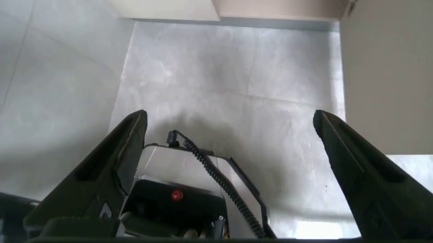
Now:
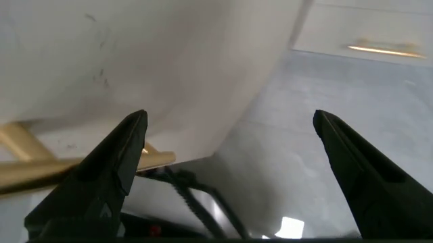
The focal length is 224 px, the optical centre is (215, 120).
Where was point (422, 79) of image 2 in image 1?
out of view
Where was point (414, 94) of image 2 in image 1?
out of view
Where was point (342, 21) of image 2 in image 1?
out of view
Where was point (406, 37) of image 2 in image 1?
out of view
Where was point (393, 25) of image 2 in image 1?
out of view
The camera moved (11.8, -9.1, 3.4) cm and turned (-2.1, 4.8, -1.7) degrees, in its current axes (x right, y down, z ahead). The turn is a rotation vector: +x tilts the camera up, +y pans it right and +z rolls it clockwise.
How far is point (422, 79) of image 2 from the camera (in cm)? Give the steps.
Match in image 1: out of view, so can't triangulate
Estimated depth ≈ 67.2 cm
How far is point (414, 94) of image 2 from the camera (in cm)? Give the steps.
Match in image 1: out of view, so can't triangulate
Estimated depth ≈ 67.0 cm
